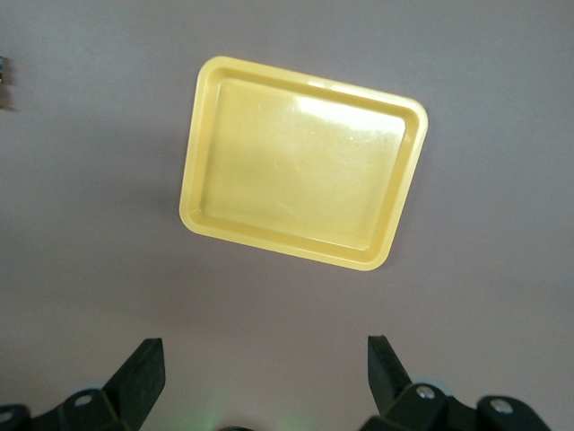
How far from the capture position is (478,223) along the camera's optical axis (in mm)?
542

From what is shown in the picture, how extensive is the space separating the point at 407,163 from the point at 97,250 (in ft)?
1.741

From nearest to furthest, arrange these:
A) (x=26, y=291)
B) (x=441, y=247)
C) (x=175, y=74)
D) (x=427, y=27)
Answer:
1. (x=427, y=27)
2. (x=175, y=74)
3. (x=441, y=247)
4. (x=26, y=291)

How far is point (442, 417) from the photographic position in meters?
0.095

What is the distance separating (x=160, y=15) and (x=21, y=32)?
216 mm

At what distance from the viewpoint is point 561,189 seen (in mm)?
520

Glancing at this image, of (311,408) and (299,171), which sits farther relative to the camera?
(311,408)

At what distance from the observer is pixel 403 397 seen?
10.4cm

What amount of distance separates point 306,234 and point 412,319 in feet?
0.771

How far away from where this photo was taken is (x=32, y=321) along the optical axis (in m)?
0.642

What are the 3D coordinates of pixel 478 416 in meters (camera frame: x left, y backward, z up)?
(-0.054, -0.098, -0.057)

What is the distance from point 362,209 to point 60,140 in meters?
0.495

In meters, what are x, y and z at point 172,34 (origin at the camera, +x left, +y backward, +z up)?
(0.169, -0.500, 0.265)

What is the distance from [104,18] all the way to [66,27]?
0.060 metres

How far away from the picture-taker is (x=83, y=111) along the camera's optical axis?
1.763 ft

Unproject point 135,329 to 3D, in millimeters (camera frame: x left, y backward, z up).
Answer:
(281, -632, -205)

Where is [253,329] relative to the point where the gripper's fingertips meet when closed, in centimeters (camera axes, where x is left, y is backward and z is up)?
(5.3, -45.2, -13.9)

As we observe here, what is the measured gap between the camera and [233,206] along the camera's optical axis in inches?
22.13

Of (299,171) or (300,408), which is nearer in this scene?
(299,171)

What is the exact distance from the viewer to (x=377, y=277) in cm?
57.6

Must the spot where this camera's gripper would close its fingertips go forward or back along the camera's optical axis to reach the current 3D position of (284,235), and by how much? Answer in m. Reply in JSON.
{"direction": "forward", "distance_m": 0.400}

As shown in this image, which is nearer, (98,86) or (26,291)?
(98,86)

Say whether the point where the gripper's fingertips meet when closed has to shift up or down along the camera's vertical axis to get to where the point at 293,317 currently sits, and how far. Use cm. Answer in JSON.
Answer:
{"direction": "down", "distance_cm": 11.5}

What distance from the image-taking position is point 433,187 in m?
0.532

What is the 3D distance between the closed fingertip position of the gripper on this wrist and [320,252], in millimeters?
388

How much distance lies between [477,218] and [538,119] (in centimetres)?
16.3

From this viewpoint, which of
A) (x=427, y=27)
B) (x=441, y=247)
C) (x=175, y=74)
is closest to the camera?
(x=427, y=27)
